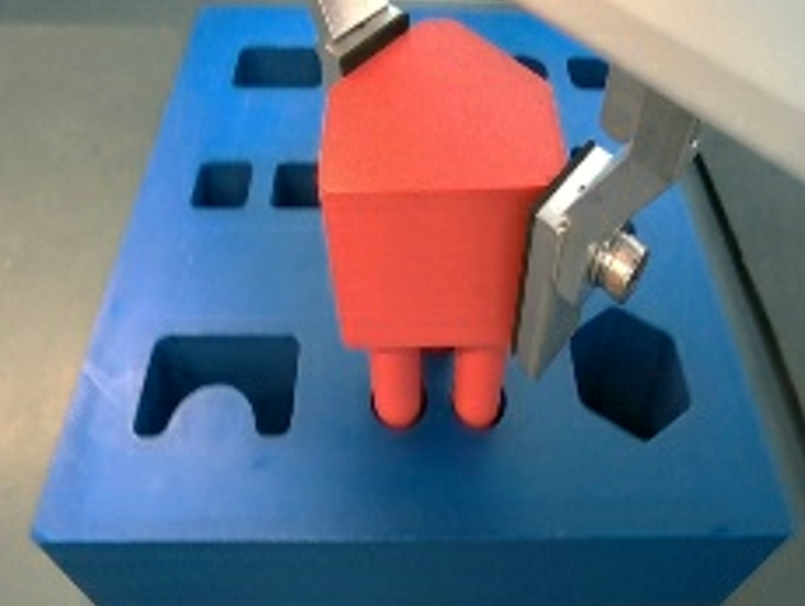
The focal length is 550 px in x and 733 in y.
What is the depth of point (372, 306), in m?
0.131
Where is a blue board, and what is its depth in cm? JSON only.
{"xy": [222, 446], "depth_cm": 17.2}
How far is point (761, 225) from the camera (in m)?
0.281
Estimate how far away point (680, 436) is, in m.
0.181
